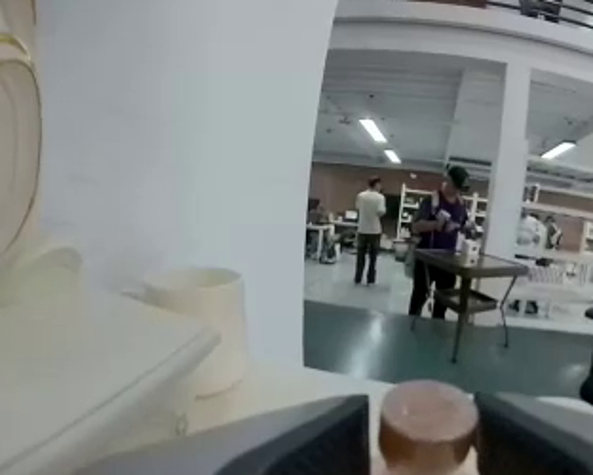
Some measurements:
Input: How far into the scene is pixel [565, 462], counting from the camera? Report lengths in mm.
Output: 38
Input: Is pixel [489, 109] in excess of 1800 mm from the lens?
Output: Yes.
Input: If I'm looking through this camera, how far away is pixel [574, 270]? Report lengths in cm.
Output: 200.1
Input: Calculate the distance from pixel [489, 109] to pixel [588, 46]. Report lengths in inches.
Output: 48.7
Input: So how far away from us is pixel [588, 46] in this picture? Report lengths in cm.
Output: 129.9
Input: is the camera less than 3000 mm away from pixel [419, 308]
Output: Yes.
